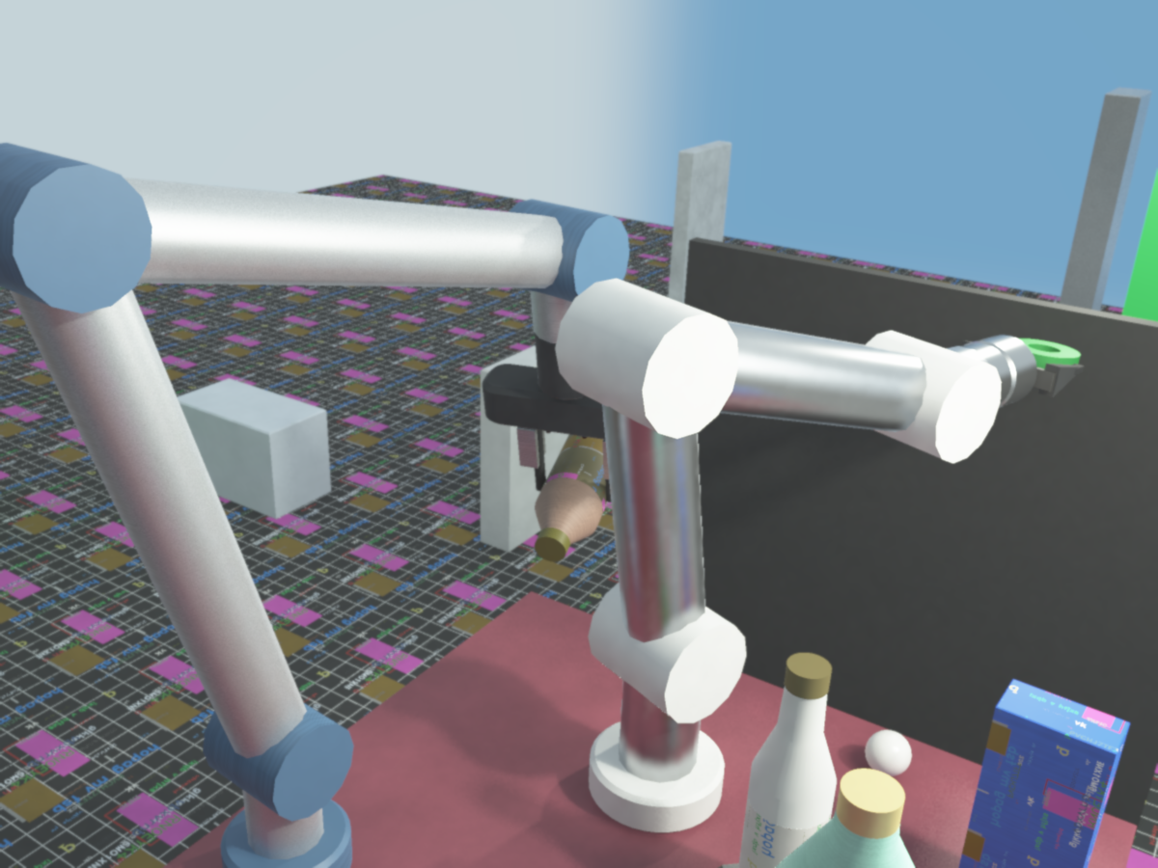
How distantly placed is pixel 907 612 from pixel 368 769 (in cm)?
73.6

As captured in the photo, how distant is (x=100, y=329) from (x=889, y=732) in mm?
741

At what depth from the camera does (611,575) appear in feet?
8.689

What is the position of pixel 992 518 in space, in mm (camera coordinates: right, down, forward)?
(483, 99, 1305)

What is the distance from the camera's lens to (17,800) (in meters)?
1.900

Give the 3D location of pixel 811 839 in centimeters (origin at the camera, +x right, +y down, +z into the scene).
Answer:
(11.6, 20.3, 55.8)

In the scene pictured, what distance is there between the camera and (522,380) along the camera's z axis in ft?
3.269

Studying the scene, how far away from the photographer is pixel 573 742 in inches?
40.48

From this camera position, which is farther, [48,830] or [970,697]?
[48,830]

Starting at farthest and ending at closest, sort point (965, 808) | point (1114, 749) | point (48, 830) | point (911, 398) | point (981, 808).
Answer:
point (48, 830)
point (965, 808)
point (911, 398)
point (981, 808)
point (1114, 749)

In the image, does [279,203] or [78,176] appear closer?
[78,176]

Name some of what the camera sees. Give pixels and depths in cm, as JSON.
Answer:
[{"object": "ball", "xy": [888, 752], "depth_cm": 98.2}]

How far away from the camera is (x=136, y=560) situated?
2628 mm

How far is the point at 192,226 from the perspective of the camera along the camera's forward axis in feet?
2.023

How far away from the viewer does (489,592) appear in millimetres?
2558

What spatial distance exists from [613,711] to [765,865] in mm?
294

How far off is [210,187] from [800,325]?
86.4 centimetres

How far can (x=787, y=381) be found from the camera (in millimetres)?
823
